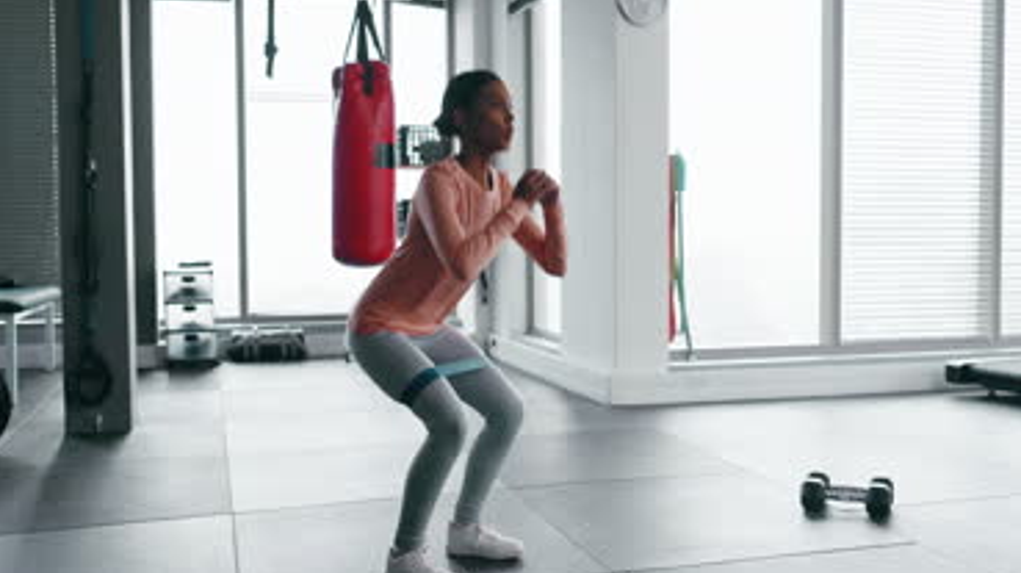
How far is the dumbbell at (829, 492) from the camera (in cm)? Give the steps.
Endpoints: (800, 493), (894, 500)
Physical span ~ 31.1 cm
Apparent span = sqrt((894 - 800)**2 + (500 - 493)**2) = 94 px
Focal length ~ 1030 px
Distance = focal length * physical span / apparent span = 1030 * 31.1 / 94 = 340.8 cm
